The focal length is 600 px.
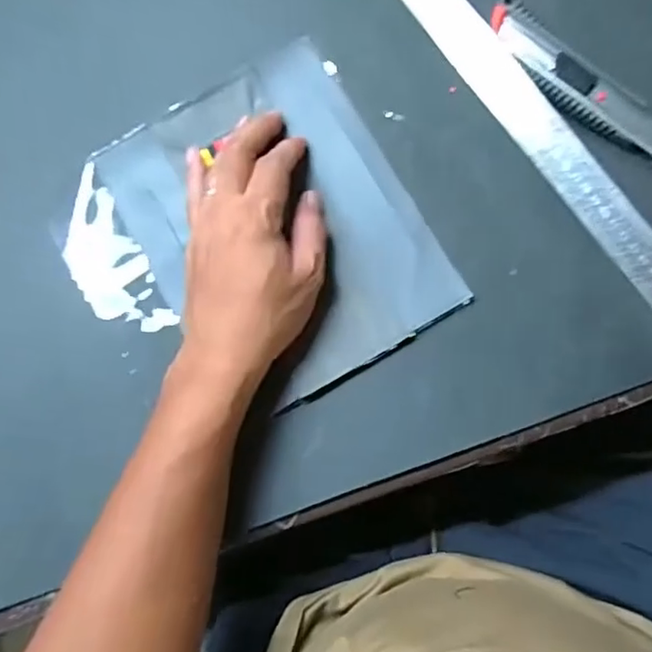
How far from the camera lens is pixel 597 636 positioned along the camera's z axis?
35.3 cm

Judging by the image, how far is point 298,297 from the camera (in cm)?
36.8

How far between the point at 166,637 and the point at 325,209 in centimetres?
27.2

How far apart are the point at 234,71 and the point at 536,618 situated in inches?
16.11

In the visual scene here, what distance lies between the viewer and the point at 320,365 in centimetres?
39.5

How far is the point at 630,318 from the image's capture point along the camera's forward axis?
0.380 meters

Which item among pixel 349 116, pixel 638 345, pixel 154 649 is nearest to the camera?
pixel 154 649

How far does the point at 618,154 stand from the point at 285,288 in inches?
9.49

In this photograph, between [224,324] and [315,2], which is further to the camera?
[315,2]

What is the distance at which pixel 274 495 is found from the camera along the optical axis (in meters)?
0.390

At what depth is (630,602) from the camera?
0.428 metres

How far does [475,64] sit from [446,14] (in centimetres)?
4.0

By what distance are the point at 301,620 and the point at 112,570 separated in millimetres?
151

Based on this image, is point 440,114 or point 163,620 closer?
point 163,620

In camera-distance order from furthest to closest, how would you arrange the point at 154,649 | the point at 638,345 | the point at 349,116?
the point at 349,116 → the point at 638,345 → the point at 154,649

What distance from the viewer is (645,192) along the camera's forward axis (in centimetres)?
39.1

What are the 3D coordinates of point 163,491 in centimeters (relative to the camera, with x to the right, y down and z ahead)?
(-8.7, 9.0, 33.2)

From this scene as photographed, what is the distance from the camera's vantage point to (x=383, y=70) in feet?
1.382

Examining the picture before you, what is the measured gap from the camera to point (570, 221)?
0.387 metres

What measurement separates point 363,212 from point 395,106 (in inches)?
3.08

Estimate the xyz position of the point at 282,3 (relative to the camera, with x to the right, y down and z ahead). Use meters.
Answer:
(-0.030, -0.232, 0.447)

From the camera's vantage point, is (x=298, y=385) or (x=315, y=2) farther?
(x=315, y=2)

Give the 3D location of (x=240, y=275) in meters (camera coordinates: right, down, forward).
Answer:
(-0.048, -0.029, 0.353)
